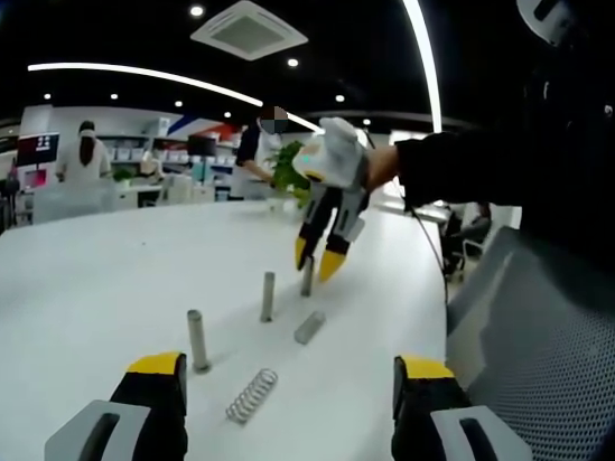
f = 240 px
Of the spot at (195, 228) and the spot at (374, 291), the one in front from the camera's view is the spot at (374, 291).
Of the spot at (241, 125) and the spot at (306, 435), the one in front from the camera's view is the spot at (306, 435).
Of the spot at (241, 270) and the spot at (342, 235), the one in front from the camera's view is the spot at (342, 235).
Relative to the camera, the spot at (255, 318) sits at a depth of 26.1 centimeters.
